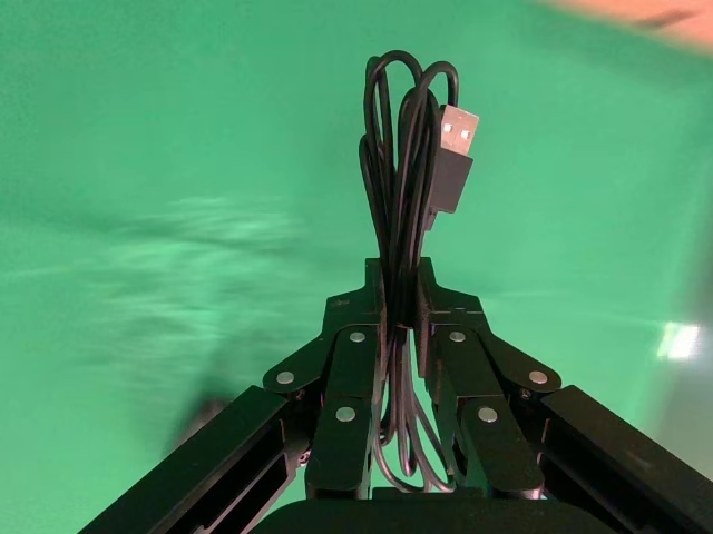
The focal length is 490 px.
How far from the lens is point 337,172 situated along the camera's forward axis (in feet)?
0.937

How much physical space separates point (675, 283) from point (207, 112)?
341mm

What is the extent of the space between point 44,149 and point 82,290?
0.253 ft

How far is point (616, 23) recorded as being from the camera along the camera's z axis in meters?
0.301

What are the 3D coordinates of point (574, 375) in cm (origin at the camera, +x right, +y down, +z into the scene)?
(15.9, 8.0, 34.9)

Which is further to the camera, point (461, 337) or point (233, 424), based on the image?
point (461, 337)

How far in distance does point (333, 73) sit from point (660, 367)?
0.320m

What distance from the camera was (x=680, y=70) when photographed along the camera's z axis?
31.6 centimetres

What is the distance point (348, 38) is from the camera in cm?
27.2

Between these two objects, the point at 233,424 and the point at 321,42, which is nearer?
the point at 233,424

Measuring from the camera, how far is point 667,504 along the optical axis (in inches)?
2.76

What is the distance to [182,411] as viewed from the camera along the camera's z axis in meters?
0.297

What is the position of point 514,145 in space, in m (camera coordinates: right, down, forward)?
(0.100, -0.077, 0.304)

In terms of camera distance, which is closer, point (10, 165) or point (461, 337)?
point (461, 337)

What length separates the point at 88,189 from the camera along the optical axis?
26.3cm

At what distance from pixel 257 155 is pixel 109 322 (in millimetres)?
127

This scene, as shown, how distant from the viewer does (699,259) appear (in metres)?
0.349

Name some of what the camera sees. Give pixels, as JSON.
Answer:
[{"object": "USB plug", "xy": [456, 150]}]
